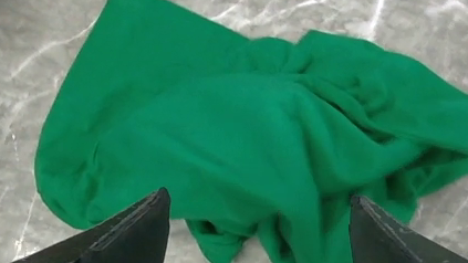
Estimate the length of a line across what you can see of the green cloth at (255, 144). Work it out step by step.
Physical size ≈ 29.6 cm
Edge pixels: (57, 95), (434, 189)
Apparent size = √((434 − 57)² + (189 − 95)²) = 389 px
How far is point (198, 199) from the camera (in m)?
0.282
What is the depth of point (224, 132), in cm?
27.7
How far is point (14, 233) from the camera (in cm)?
31.2
